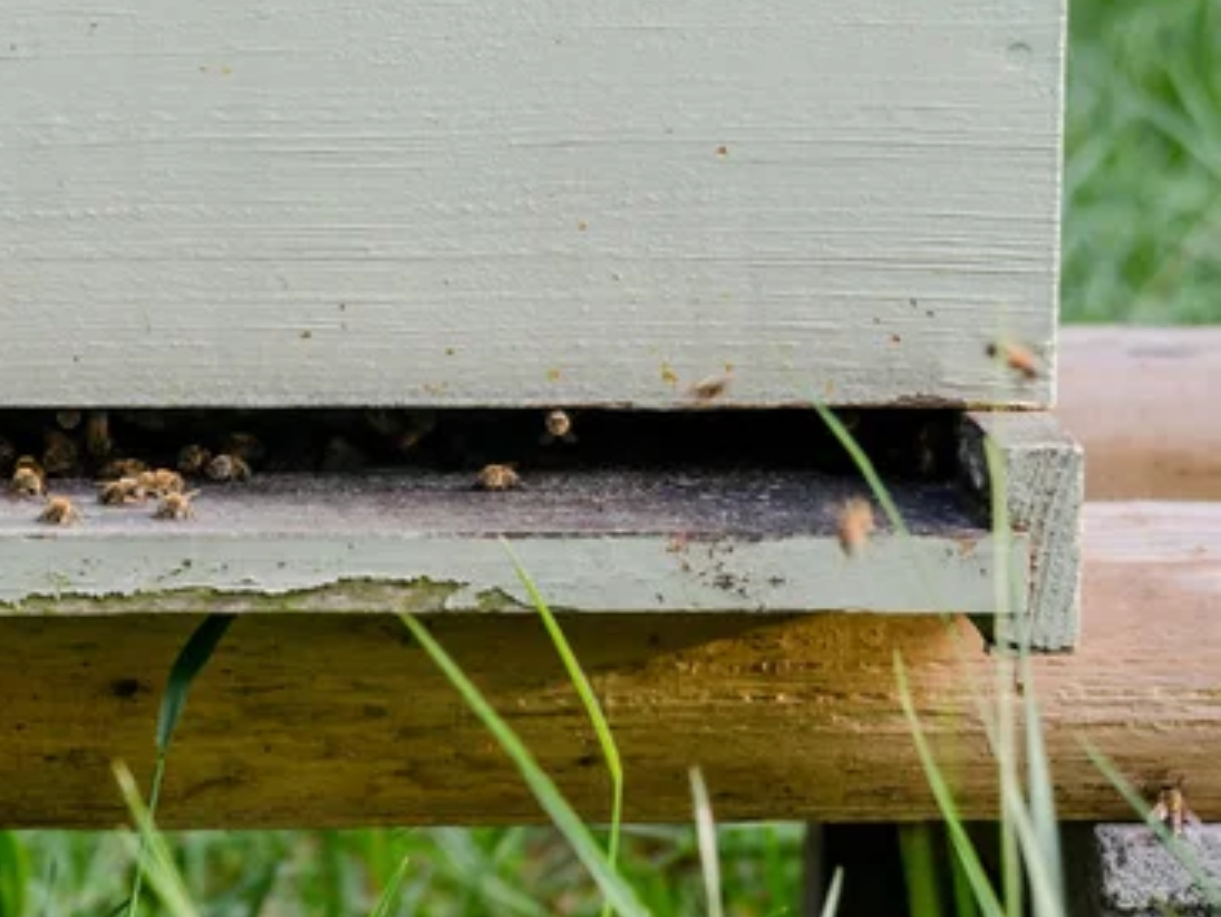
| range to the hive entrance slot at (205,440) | 1050 mm |
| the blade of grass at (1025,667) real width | 6 mm |
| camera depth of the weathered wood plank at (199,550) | 932 mm |
